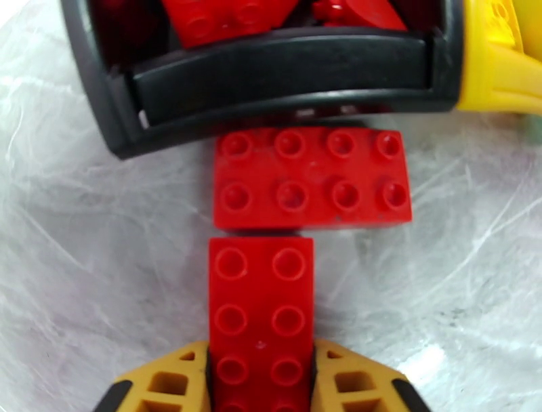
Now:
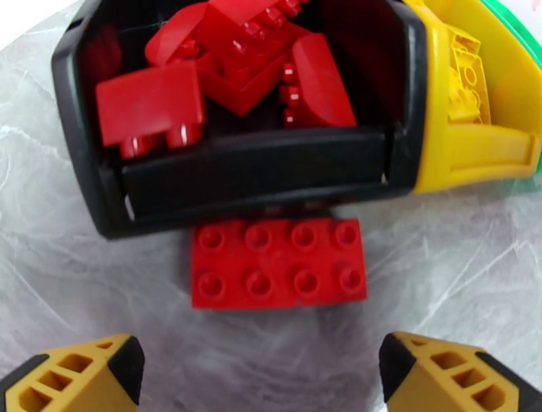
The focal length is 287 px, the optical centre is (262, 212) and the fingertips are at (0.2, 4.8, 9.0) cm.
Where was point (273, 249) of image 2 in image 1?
[307, 158]
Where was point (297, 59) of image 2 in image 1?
out of view
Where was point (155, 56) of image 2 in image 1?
out of view
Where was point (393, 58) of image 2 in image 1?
out of view
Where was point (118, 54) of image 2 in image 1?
out of view
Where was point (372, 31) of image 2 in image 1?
out of view
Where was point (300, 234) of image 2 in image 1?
[337, 142]
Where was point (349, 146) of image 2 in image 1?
[387, 48]
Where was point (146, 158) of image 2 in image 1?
[161, 59]
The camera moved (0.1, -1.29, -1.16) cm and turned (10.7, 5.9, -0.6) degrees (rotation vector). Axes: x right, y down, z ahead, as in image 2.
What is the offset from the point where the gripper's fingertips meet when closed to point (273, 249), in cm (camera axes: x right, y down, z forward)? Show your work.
In image 1: (307, 158)
Lens distortion: small
Corrected for the turn = (307, 158) rotated by (-10.7, -5.9, 0.6) degrees = (277, 213)
Shift in y = 213 - 249 = -36 px
Pixels from centre = 213 - 212 = 1 px
Depth = (focal length · move down - pixels from centre · move ahead) / shift = (287 · (-1.29) - 1 · (-1.16)) / (-36) = (-370.23 - (-1.16)) / (-36) = -369.07 / (-36) = 10.3 cm
Right of the camera = (x - centre x) · depth / focal length = (273 - 262) · 10.3 / 287 = 0.4 cm
Down from the camera = (y - centre y) · depth / focal length = (249 - 212) · 10.3 / 287 = 1.3 cm
Offset = (right, down, depth) - fingertips = (0.4, 1.3, 10.3) - (0.2, 4.8, 9.0) = (0.2, -3.5, 1.3) cm
Is that point where the fingertips would close? no
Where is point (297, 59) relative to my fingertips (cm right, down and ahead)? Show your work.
In image 1: out of view, so can't triangulate
Estimated depth ≈ 11.3 cm
Right of the camera ≈ 1.6 cm
Down from the camera ≈ -6.8 cm
Offset = (right, down, depth) - fingertips = (1.6, -6.8, 11.3) - (0.2, 4.8, 9.0) = (1.4, -11.6, 2.3) cm
Is that point where the fingertips would close? no
